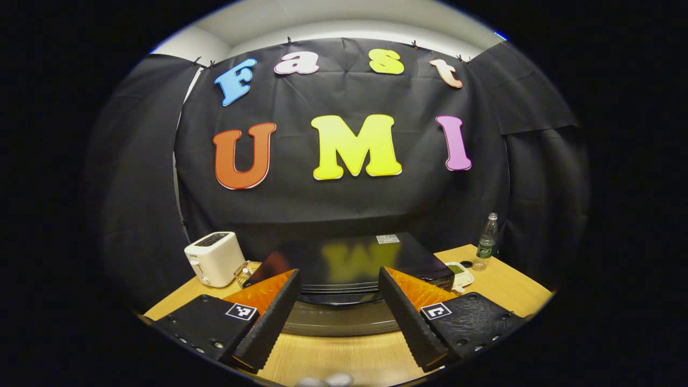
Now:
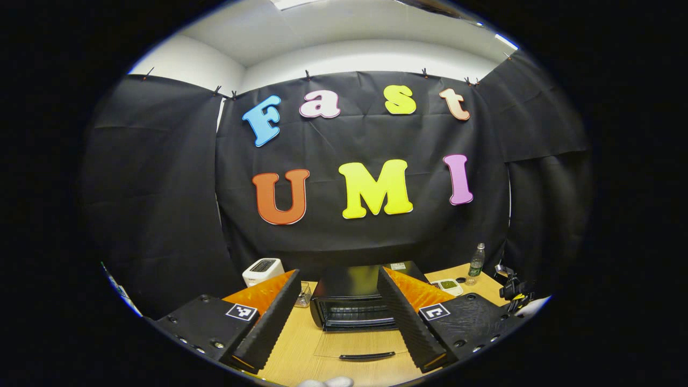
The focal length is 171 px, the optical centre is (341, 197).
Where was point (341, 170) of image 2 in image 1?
[313, 123]
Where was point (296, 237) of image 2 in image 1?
[257, 205]
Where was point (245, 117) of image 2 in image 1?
[217, 80]
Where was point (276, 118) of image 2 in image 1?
[248, 77]
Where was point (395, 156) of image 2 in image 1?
[379, 112]
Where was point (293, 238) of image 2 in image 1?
[253, 206]
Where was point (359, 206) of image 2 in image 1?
[335, 165]
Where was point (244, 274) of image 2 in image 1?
[186, 249]
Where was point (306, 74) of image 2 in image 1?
[288, 40]
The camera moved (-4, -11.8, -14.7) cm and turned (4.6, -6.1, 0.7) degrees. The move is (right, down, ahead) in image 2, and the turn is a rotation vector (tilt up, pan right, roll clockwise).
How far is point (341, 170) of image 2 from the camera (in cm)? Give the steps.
In image 1: (313, 123)
Lens distortion: too large to triangulate
Estimated depth ≈ 73.4 cm
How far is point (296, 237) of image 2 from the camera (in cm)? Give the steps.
In image 1: (257, 205)
Lens distortion: too large to triangulate
Estimated depth ≈ 70.7 cm
